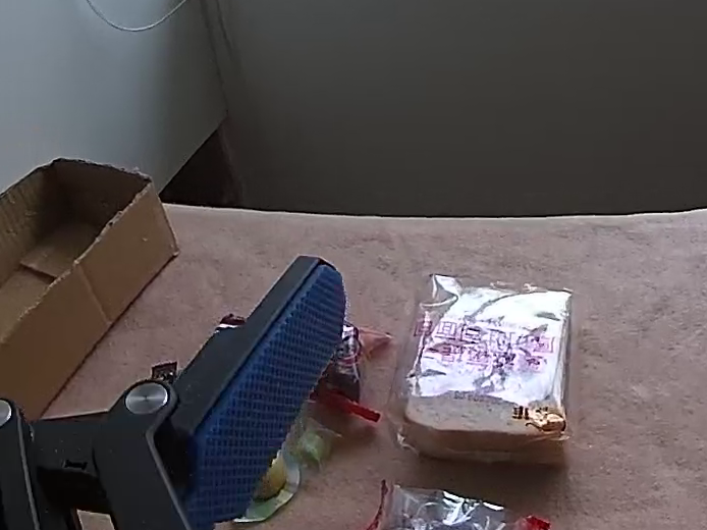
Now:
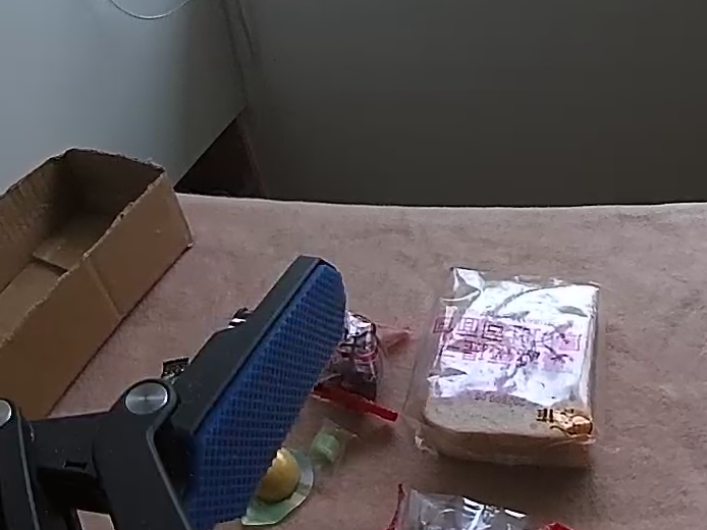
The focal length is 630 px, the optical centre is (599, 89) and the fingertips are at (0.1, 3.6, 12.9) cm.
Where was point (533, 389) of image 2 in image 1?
[510, 389]
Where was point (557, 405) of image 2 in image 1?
[532, 403]
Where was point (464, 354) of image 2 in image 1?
[443, 356]
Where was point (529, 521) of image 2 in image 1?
[507, 513]
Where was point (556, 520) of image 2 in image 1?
[533, 513]
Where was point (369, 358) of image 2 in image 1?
[352, 361]
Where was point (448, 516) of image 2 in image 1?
[430, 509]
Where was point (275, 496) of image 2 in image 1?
[266, 494]
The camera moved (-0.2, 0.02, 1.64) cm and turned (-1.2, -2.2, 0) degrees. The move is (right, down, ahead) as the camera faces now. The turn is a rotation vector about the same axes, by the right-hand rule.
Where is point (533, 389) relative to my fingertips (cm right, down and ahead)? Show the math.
Same point in image 1: (510, 389)
Lens distortion: noticeable, but triangulation still works here
Corrected for the turn = (510, 389) rotated by (1.2, 2.2, 0) degrees = (535, 372)
Shift in y = 372 − 389 = -17 px
Pixels from centre = 372 − 89 = 283 px
Depth = (focal length × move down − pixels from centre × move ahead) ÷ shift = (630 × 0.02 − 283 × 1.64) ÷ (-17) = (12.6 − 464.12) ÷ (-17) = -451.52 ÷ (-17) = 26.6 cm
Right of the camera ≈ -3.0 cm
Down from the camera ≈ 13.9 cm
From the fingertips = (right, down, depth) − fingertips = (-3.0, 13.9, 26.6) − (0.1, 3.6, 12.9) = (-3.1, 10.3, 13.7) cm
Between the fingers? no
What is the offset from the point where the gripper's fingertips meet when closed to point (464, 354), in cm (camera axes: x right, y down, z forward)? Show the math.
Same point in image 1: (443, 356)
Lens distortion: too large to triangulate
Estimated depth ≈ 28.2 cm
Right of the camera ≈ -6.6 cm
Down from the camera ≈ 12.9 cm
From the fingertips = (right, down, depth) − fingertips = (-6.6, 12.9, 28.2) − (0.1, 3.6, 12.9) = (-6.7, 9.3, 15.3) cm
Between the fingers? no
